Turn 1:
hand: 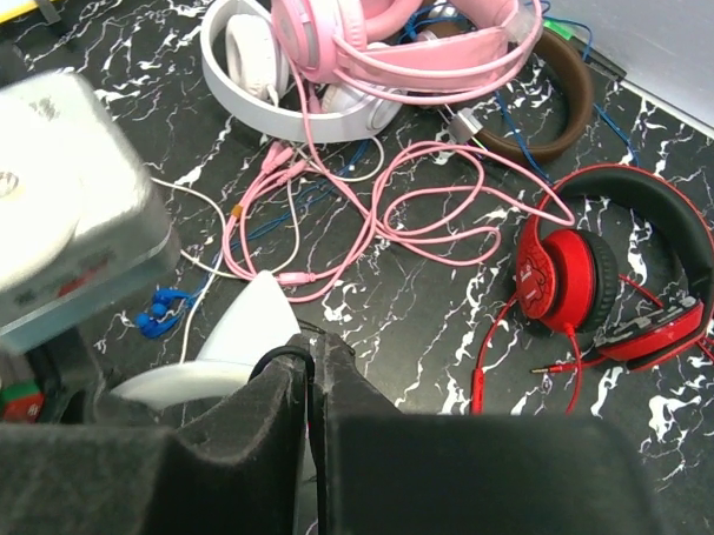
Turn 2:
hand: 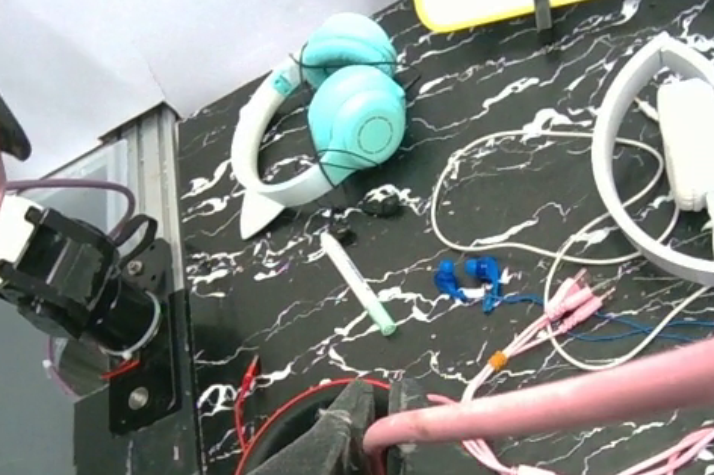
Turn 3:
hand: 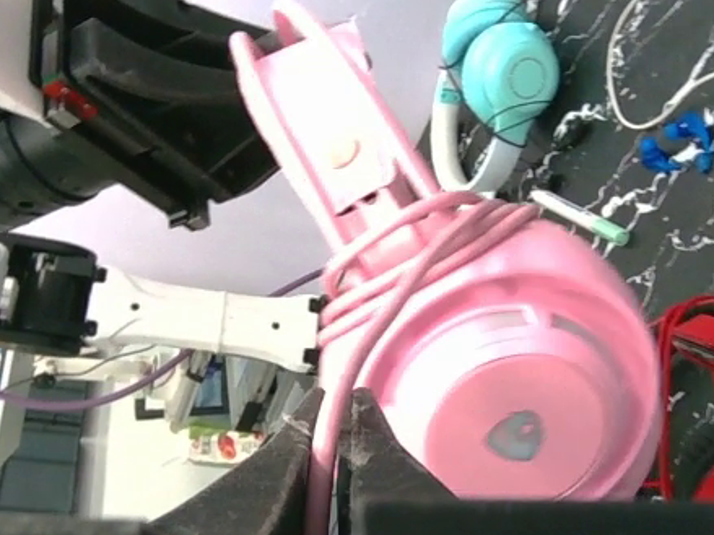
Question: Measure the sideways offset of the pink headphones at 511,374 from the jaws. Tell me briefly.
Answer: 4.6 cm to the right, more or less.

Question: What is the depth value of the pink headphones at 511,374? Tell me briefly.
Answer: The pink headphones at 511,374 sit about 19.0 cm away.

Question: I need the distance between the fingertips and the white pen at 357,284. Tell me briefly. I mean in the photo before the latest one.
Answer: Distance is 38.9 cm.

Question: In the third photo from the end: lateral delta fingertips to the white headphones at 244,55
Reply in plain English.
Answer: Roughly 7.0 cm to the left for the white headphones at 244,55.

